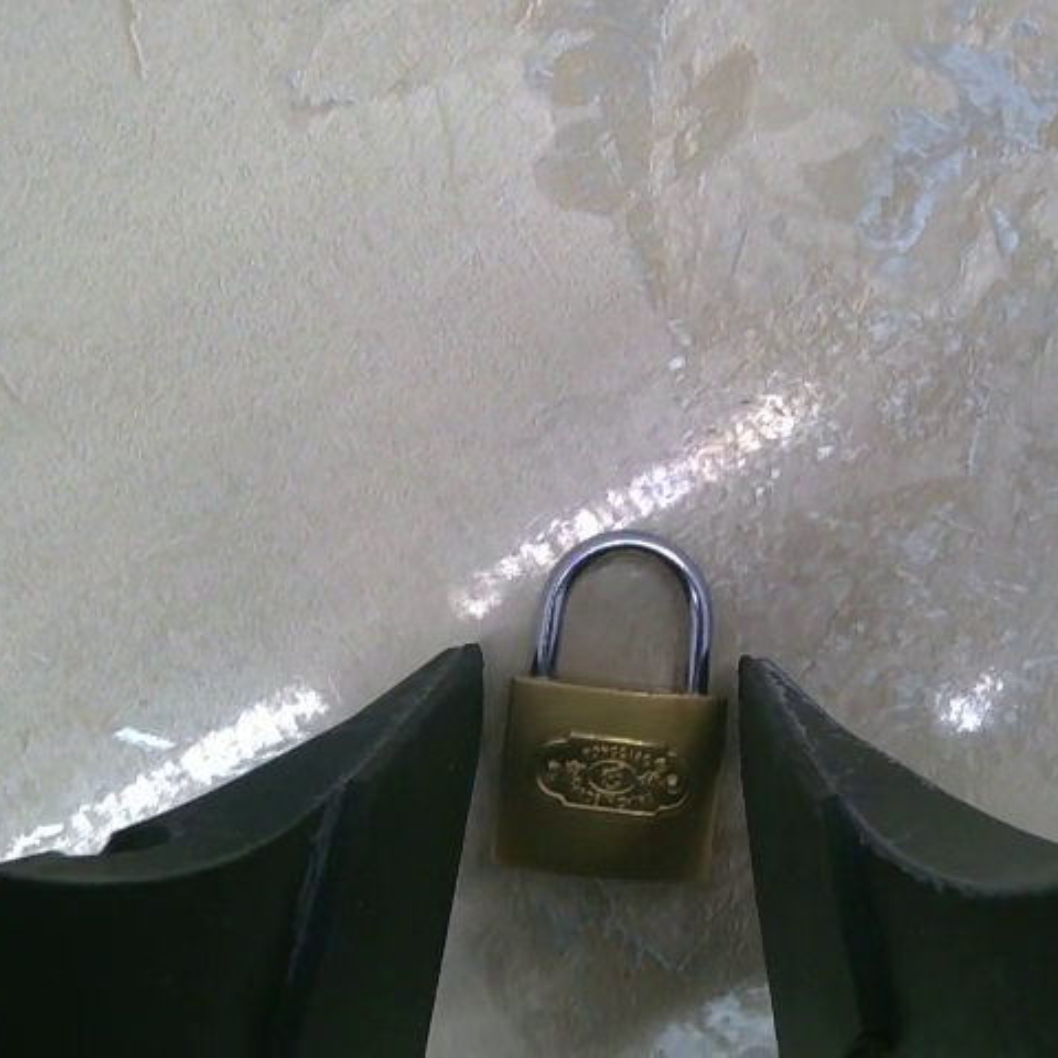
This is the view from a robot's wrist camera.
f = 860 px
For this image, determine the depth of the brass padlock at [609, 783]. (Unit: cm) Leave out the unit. 14.6
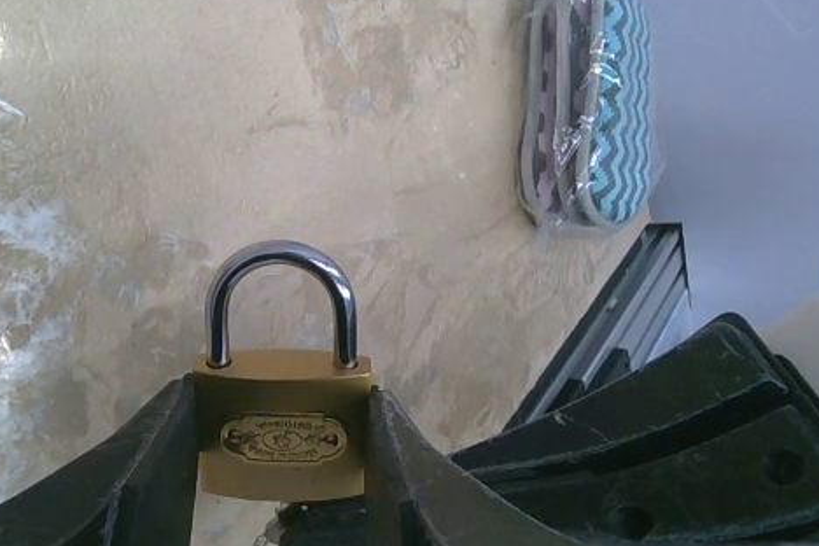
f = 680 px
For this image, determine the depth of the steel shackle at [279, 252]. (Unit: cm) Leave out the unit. 14.0
